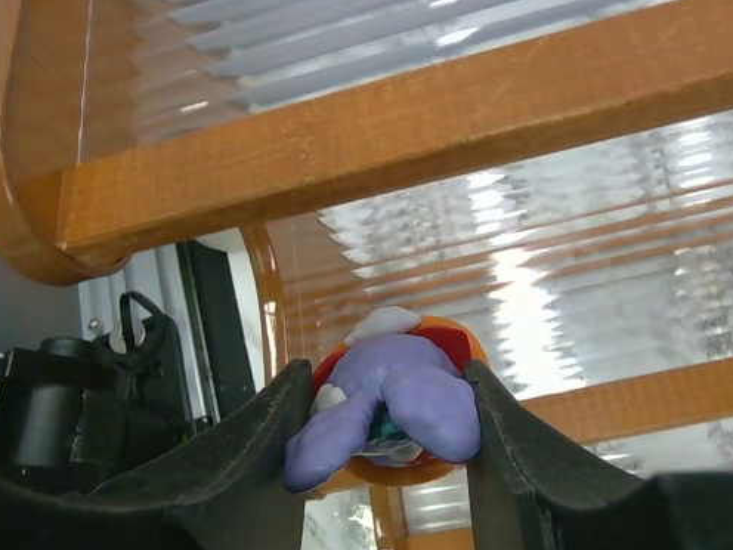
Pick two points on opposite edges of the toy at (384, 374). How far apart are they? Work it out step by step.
True size ≈ 4.6 cm
Edges: (384, 308), (384, 484)
Apparent size = 484 - 308 = 176 px
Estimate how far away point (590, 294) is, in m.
0.388
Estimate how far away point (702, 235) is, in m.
0.387
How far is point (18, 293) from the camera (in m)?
0.487
